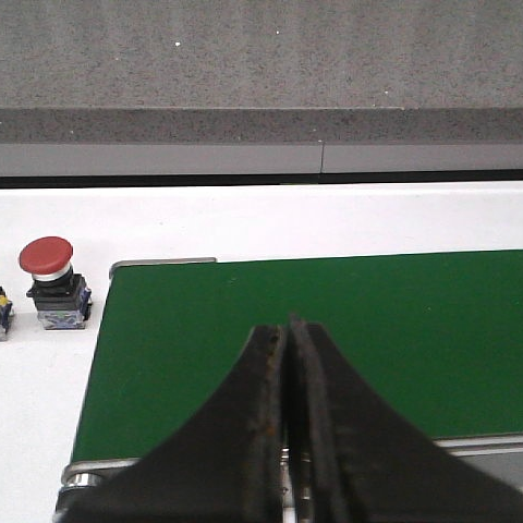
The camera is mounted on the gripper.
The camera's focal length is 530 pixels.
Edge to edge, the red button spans 1.5 inches.
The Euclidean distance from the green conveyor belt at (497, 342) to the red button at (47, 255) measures 12.9 inches.
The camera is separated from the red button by 16.0 inches.
